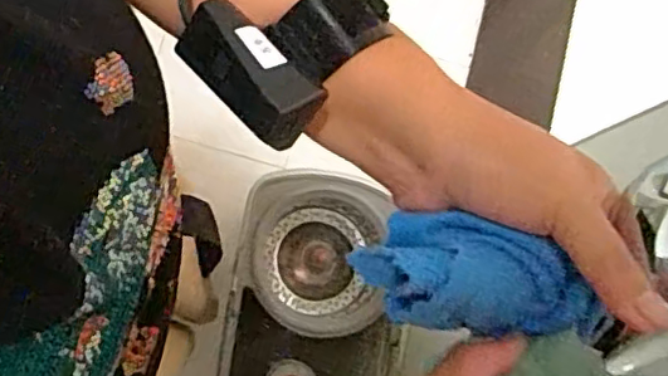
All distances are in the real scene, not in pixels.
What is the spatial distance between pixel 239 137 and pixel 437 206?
111.2cm

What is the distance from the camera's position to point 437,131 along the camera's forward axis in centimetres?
31.9

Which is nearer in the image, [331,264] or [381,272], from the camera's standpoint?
[381,272]

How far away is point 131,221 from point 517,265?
0.164m

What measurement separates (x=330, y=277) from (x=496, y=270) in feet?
3.024

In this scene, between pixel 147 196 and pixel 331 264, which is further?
pixel 331 264

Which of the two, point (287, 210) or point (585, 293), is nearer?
point (585, 293)

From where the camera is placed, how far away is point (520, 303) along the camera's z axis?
1.096 ft

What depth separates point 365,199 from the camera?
1.165m

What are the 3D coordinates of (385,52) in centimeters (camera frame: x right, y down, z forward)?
(2.2, -5.9, 32.2)

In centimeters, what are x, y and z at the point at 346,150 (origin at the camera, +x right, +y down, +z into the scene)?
(0.5, -1.8, 34.4)

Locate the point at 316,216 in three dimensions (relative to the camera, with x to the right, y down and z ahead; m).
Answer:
(-0.032, 0.049, 1.285)

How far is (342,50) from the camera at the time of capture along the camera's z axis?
322mm

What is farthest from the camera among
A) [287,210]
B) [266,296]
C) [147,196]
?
[287,210]

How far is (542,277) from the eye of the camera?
32.7cm

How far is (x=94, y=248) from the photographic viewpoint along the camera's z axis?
253 millimetres

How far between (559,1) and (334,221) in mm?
909

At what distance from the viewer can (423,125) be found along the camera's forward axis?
32.0cm

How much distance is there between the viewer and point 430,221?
1.092 feet

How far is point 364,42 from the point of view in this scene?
32.1 cm

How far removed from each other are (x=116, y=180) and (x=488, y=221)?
160 mm

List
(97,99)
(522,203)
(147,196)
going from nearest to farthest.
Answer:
(97,99)
(147,196)
(522,203)

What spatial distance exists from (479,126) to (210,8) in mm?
124
